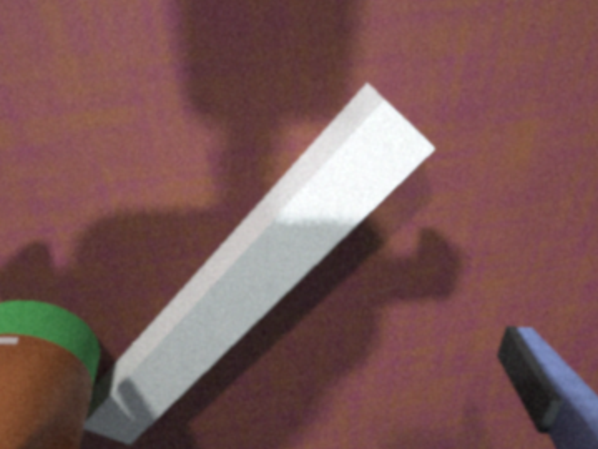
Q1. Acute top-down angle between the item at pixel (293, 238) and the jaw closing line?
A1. 49°.

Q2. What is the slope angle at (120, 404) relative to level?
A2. 0°.

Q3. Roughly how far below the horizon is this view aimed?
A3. 57°.

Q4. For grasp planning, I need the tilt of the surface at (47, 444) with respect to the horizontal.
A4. 90°.

